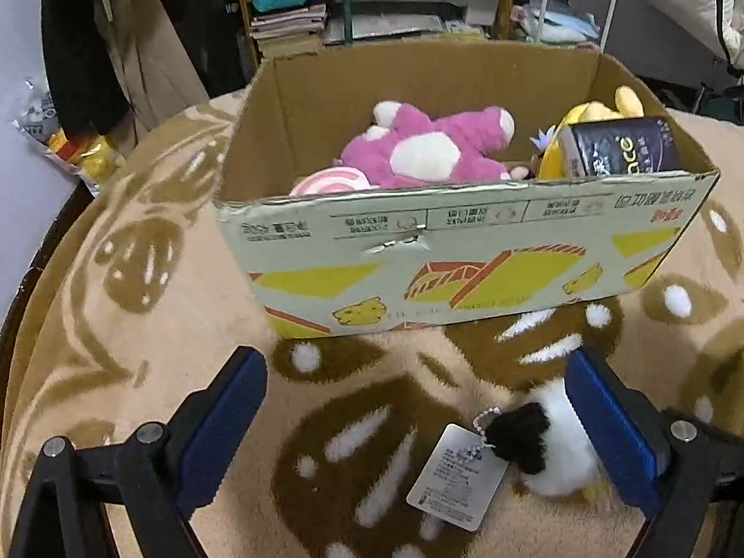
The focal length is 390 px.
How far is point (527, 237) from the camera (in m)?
0.17
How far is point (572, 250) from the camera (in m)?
0.18
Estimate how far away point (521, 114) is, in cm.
27.7
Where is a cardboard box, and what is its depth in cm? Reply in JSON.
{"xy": [454, 259], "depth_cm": 16.9}
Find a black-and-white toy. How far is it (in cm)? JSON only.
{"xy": [548, 451], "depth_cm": 18.2}
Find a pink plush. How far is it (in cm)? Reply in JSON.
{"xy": [422, 146], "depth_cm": 23.9}
